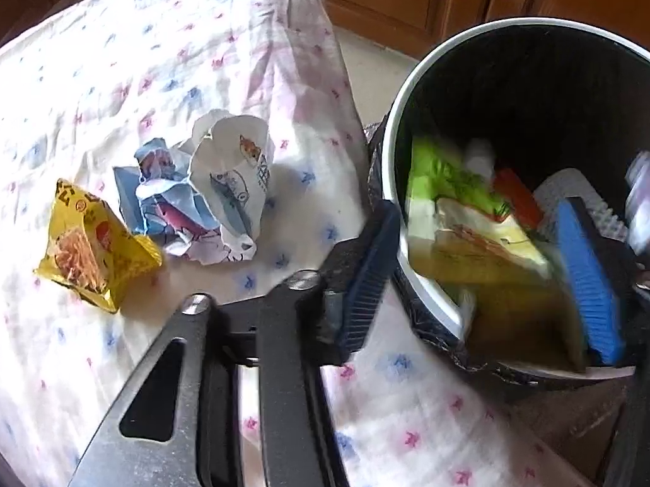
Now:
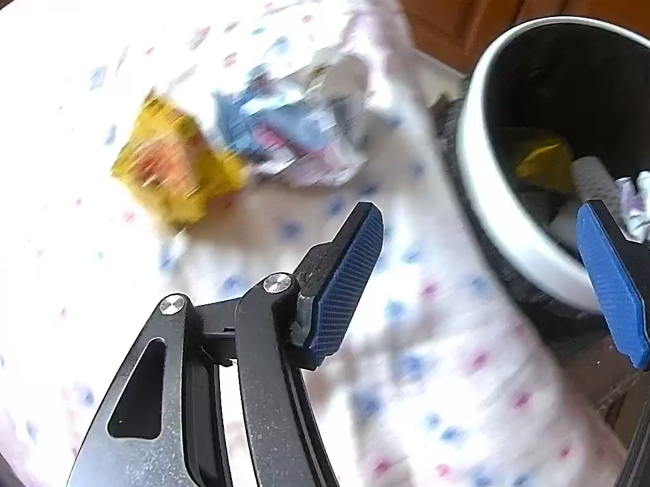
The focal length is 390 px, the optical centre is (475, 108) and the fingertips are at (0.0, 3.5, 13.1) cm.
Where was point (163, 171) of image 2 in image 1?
[79, 264]
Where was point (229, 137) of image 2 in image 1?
[134, 219]
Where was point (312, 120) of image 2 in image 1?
[200, 200]
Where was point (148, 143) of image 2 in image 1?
[64, 236]
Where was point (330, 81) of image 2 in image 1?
[207, 158]
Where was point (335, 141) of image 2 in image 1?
[225, 220]
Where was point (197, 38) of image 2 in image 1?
[117, 101]
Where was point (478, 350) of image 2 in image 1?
[412, 429]
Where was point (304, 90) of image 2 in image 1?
[190, 166]
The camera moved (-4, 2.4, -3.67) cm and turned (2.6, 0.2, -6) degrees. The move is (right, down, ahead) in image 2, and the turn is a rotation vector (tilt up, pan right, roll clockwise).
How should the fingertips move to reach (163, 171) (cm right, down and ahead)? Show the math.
Match in image 1: (79, 264)
Lens distortion: too large to triangulate
Depth ≈ 11.3 cm
Right of the camera ≈ -12.0 cm
Down from the camera ≈ 2.4 cm
From the fingertips = (right, down, depth) - fingertips = (-12.0, 2.4, 11.3) - (0.0, 3.5, 13.1) = (-12.0, -1.1, -1.8) cm
Is that point where the fingertips would close? no
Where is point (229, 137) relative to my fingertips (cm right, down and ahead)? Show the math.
Match in image 1: (134, 219)
Lens distortion: too large to triangulate
Depth ≈ 14.5 cm
Right of the camera ≈ -10.7 cm
Down from the camera ≈ 1.2 cm
From the fingertips = (right, down, depth) - fingertips = (-10.7, 1.2, 14.5) - (0.0, 3.5, 13.1) = (-10.7, -2.3, 1.4) cm
Is that point where the fingertips would close? no
